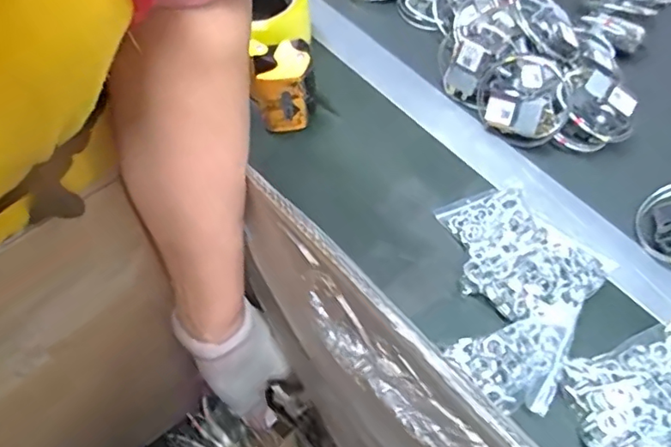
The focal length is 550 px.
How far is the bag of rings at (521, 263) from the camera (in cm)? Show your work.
Edge pixels: (448, 205), (578, 309)
Actual size ≈ 13.1 cm
Size in pixels = sqrt((578 - 448)^2 + (309 - 205)^2) = 166 px
Depth = focal length * actual size / size in pixels = 550 * 13.1 / 166 = 43.4 cm
